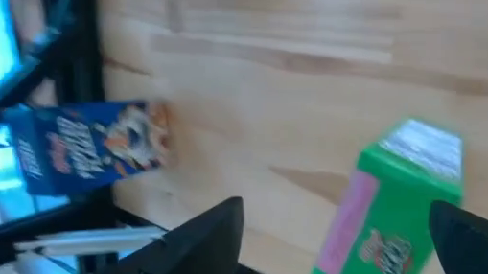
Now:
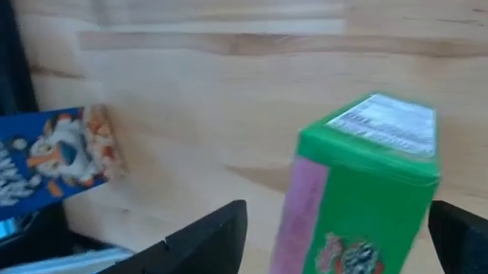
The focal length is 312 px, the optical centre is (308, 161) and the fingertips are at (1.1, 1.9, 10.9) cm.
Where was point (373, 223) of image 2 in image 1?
[409, 222]
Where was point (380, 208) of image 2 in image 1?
[416, 211]
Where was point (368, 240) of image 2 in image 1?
[403, 237]
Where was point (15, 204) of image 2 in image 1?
[90, 177]
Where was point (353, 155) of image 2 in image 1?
[399, 173]
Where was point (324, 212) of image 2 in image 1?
[372, 213]
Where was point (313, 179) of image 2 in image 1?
[367, 188]
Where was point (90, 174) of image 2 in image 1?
[147, 159]
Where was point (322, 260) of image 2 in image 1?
[365, 249]
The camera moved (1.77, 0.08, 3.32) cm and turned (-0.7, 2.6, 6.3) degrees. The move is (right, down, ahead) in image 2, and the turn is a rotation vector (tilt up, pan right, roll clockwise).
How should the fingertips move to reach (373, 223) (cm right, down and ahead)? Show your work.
Match in image 1: (409, 222)
Lens distortion: small
Corrected for the turn = (409, 222) rotated by (0.7, -2.6, -6.3) degrees = (399, 207)
Parallax in x = 399 - 373 = 26 px
Pixels from centre = 399 - 308 = 91 px
Depth = (focal length * move right - pixels from centre * move ahead) / parallax = (312 * 1.77 - 91 * 3.32) / 26 = (552.24 - 302.12) / 26 = 250.12 / 26 = 9.6 cm
Right of the camera = (x - centre x) * depth / focal length = (373 - 308) * 9.6 / 312 = 2.0 cm
Down from the camera = (y - centre y) * depth / focal length = (223 - 161) * 9.6 / 312 = 1.9 cm
Offset = (right, down, depth) - fingertips = (2.0, 1.9, 9.6) - (1.1, 1.9, 10.9) = (0.9, 0.0, -1.3) cm
Between the fingers? yes
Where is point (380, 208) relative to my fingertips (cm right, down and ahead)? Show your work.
Match in image 1: (416, 211)
Lens distortion: small
Corrected for the turn = (416, 211) rotated by (0.7, -2.6, -6.3) degrees = (405, 195)
Parallax in x = 405 - 380 = 25 px
Pixels from centre = 405 - 308 = 97 px
Depth = (focal length * move right - pixels from centre * move ahead) / parallax = (312 * 1.77 - 97 * 3.32) / 25 = (552.24 - 322.04) / 25 = 230.2 / 25 = 9.2 cm
Right of the camera = (x - centre x) * depth / focal length = (380 - 308) * 9.2 / 312 = 2.1 cm
Down from the camera = (y - centre y) * depth / focal length = (208 - 161) * 9.2 / 312 = 1.4 cm
Offset = (right, down, depth) - fingertips = (2.1, 1.4, 9.2) - (1.1, 1.9, 10.9) = (1.0, -0.5, -1.7) cm
Between the fingers? maybe
